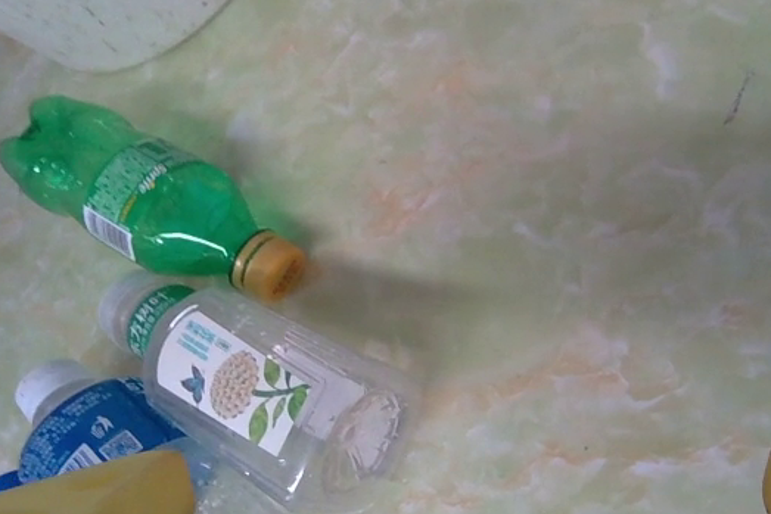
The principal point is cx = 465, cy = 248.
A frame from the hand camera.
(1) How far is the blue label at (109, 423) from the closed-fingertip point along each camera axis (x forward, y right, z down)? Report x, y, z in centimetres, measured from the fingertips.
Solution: [13.7, -14.6, 3.4]
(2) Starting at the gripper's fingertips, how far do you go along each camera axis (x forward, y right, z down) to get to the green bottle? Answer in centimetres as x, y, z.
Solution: [16.9, -13.8, -5.4]
